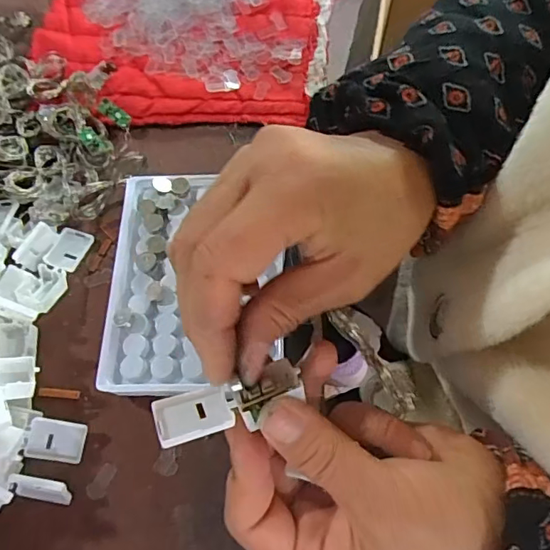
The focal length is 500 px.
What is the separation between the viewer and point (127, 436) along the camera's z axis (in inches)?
10.51

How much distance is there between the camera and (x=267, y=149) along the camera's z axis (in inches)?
6.84

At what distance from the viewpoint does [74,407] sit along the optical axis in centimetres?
27.2

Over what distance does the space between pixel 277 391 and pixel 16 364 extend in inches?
6.07

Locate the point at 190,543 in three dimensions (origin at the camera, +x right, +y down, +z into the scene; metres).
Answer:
(-0.041, 0.131, 0.247)

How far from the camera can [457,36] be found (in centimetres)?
22.9

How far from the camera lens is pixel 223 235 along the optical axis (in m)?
0.165

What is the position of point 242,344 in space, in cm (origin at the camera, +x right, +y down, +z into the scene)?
(-1.1, 2.5, 18.1)

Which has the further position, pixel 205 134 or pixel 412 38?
pixel 205 134

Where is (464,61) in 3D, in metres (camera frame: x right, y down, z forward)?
(0.082, -0.093, 0.217)

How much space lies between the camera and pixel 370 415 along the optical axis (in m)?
0.212

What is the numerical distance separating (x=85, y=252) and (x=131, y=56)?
0.156 metres

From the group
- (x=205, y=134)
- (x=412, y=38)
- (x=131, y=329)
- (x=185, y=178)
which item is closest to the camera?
(x=412, y=38)

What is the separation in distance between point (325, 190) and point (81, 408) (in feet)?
0.618

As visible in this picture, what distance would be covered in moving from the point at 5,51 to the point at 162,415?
308 mm

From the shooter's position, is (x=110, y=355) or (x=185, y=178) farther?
(x=185, y=178)

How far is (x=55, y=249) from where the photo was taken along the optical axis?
304mm

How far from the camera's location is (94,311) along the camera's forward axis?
296 millimetres

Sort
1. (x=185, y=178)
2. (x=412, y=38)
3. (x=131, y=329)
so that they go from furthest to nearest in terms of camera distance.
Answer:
(x=185, y=178) > (x=131, y=329) > (x=412, y=38)

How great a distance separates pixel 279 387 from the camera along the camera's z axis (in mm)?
191

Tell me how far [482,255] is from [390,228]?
0.256ft

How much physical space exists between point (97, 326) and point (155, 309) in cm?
4.3
